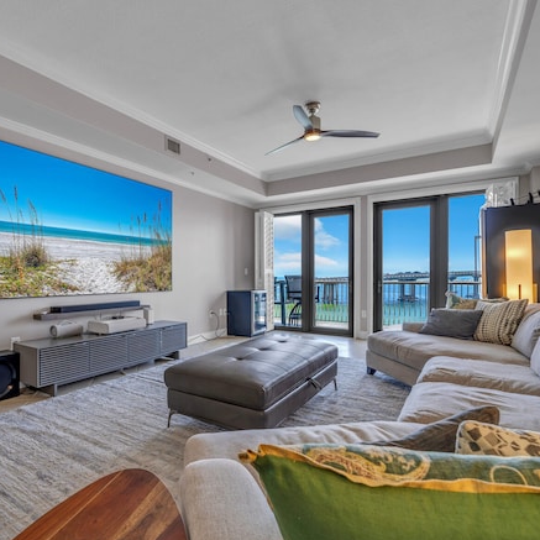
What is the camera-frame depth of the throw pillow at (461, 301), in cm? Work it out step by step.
Opposite edges: (445, 294), (476, 304)
Physical span across the line of sight ≈ 33.5 cm
Apparent span = sqrt((476 - 445)^2 + (304 - 294)^2) = 33 px
Focal length ≈ 360 px
Depth = focal length * physical span / apparent span = 360 * 33.5 / 33 = 365.5 cm
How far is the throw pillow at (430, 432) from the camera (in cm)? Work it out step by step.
Opposite edges: (377, 445), (493, 406)
Physical span across the line of sight ≈ 26.1 cm
Apparent span = sqrt((493 - 377)^2 + (445 - 406)^2) = 122 px
Depth = focal length * physical span / apparent span = 360 * 26.1 / 122 = 77.0 cm
